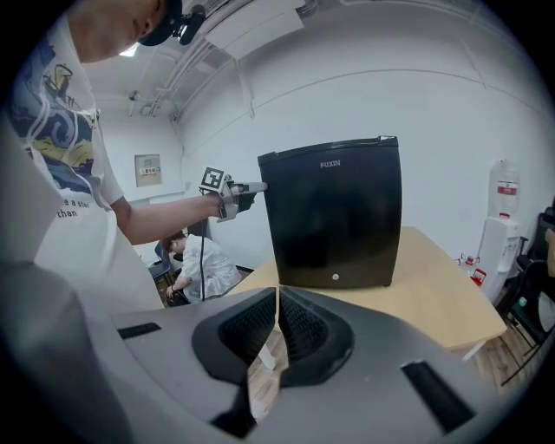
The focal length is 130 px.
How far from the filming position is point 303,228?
41.5 cm

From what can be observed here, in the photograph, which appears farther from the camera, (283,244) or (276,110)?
(276,110)

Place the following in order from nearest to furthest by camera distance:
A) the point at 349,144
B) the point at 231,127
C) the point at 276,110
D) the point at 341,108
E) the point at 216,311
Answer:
the point at 216,311 → the point at 349,144 → the point at 341,108 → the point at 276,110 → the point at 231,127

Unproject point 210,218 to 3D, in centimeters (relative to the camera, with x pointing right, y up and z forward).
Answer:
(-115.3, 7.7, 206.6)

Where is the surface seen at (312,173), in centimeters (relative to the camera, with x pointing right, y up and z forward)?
(9.8, 14.2, 36.1)

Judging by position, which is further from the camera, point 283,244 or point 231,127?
point 231,127

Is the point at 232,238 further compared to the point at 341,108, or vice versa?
the point at 232,238

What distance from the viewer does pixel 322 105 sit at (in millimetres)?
921

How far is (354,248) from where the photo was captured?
0.380 m

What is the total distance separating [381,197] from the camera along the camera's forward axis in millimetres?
314

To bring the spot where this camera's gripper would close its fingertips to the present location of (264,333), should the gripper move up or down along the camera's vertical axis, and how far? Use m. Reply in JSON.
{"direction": "down", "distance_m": 0.033}

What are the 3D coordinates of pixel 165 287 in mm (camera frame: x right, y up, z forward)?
(-1815, -1037, 1582)

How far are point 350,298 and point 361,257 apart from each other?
0.148m

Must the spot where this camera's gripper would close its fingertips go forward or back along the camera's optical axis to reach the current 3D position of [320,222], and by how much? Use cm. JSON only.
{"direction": "forward", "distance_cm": 28.8}

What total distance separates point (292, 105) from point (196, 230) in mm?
2314

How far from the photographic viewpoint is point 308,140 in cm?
107.4

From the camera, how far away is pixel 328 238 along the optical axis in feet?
1.311

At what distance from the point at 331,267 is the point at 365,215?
0.205 metres

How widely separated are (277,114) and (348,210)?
134.9 centimetres

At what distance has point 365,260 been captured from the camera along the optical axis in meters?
0.377

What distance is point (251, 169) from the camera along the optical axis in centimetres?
144.2

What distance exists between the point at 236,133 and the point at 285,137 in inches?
27.62

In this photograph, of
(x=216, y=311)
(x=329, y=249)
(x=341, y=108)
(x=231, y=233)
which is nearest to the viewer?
(x=216, y=311)

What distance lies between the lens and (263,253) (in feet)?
5.588

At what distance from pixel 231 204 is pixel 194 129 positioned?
2.471 meters

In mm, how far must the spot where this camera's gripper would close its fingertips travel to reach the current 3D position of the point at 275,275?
525

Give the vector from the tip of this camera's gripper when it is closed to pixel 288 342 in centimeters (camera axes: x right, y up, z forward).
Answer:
(1.5, -4.4, -2.2)
